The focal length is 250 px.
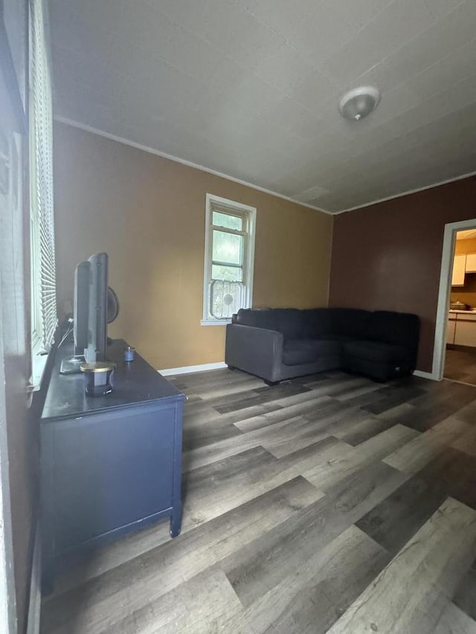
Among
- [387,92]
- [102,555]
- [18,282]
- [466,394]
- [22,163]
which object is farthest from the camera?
[466,394]

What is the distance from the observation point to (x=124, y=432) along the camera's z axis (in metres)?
0.97

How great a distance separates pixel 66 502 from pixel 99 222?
2582 mm

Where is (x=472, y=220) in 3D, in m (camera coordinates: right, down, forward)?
(2.98, -1.23, 3.20)

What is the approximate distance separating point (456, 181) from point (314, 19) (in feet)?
10.1

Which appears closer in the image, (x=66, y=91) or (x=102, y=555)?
(x=102, y=555)

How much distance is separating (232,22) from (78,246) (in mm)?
2190

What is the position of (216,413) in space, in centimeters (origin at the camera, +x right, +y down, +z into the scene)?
(-19, 87, 226)

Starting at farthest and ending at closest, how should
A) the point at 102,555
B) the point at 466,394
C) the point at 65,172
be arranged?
the point at 466,394 > the point at 65,172 > the point at 102,555

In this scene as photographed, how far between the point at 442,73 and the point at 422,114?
1.40 feet

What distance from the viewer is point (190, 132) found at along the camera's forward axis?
8.48 feet

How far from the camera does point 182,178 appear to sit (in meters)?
3.18

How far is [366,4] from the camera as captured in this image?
1.43m

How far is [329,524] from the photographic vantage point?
47.0 inches

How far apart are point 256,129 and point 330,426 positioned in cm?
289

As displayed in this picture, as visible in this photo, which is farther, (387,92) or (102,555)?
(387,92)

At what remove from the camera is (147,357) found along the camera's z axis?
10.2 feet

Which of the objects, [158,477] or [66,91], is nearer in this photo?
[158,477]

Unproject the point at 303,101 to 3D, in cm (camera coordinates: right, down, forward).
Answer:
(56, -183, 213)

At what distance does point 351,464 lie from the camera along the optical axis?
1.63m

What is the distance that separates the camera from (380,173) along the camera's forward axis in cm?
331

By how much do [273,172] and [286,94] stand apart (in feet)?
4.24

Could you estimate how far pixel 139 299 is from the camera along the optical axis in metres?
2.97
